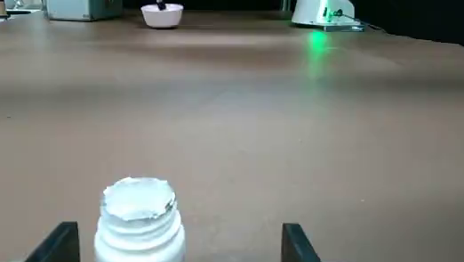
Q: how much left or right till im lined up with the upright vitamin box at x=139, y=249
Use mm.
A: Left 12 mm.
